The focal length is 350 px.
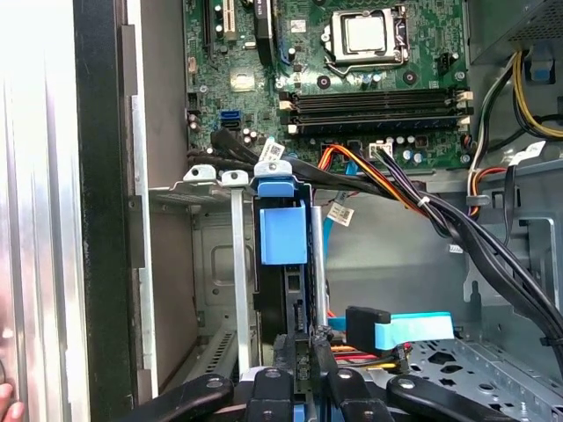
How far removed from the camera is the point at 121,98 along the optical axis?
0.485 ft

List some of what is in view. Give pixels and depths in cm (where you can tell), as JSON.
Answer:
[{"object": "light blue flat cable", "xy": [413, 330]}, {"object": "metal drive cage", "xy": [204, 185], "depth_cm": 17.7}, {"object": "disk", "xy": [295, 303], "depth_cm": 16.6}]

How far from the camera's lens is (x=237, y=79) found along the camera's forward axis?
0.995ft

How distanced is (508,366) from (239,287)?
0.213 m

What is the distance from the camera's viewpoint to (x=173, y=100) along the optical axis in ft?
0.863

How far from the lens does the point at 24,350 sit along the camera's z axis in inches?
12.64

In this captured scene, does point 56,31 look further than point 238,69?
Yes

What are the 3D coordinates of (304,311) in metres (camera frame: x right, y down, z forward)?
(0.011, 0.046, 0.167)

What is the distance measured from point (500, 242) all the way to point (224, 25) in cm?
26.9

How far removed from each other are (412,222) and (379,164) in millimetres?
62

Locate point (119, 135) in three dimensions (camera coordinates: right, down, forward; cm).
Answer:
(-6.8, -3.3, 14.6)

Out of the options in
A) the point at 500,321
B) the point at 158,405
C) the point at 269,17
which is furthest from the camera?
the point at 500,321

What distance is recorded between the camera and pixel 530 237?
0.296 meters

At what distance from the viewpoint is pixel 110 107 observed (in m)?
0.146

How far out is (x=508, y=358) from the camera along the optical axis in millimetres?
259

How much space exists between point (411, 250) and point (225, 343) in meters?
0.182

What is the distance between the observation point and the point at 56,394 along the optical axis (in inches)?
12.55

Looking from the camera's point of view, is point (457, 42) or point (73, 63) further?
point (457, 42)
